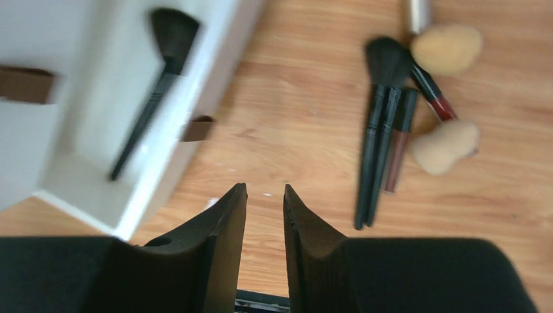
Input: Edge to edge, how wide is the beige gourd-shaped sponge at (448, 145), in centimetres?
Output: Best guess: 3.3 centimetres.
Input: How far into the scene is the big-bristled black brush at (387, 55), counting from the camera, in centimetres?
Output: It's 23.4 centimetres away.
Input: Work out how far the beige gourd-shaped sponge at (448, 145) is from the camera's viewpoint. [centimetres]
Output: Roughly 23.2 centimetres from the viewpoint.
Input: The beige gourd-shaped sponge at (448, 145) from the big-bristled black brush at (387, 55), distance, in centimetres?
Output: Roughly 9.1 centimetres in a straight line.
